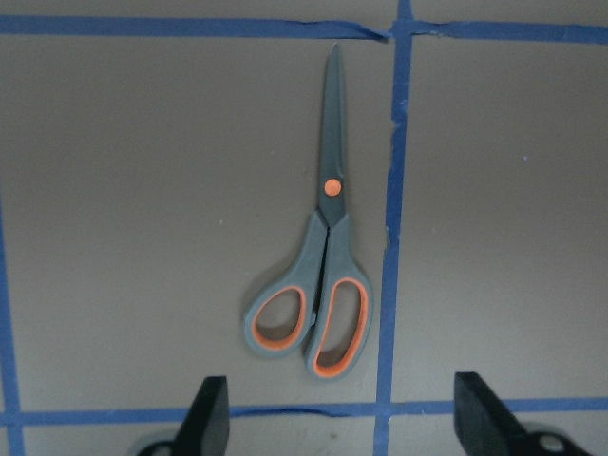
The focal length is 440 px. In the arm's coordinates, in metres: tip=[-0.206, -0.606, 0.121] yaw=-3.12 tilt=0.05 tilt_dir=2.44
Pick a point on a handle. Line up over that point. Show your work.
Handle: at (340, 268)
Spot straight below the gripper: (319, 296)
Error right in the picture ~ 0.013 m
Error up in the picture ~ 0.018 m
Picture right, in the arm's axes = (cos(yaw), sin(yaw)) = (cos(-3.12), sin(-3.12)) = (-1.000, -0.022)
Picture up, in the arm's axes = (-sin(yaw), cos(yaw)) = (0.022, -1.000)
Move = error right * picture right + error up * picture up = 0.013 * (-1.000, -0.022) + 0.018 * (0.022, -1.000) = (-0.013, -0.018) m
Target = tip + move = (-0.206, -0.606) + (-0.013, -0.018) = (-0.219, -0.624) m
Distance to move = sqrt((-0.013)**2 + (-0.018)**2) = 0.022 m
Lined up before the move (within 0.02 m)? 0.022 >= 0.02, so no
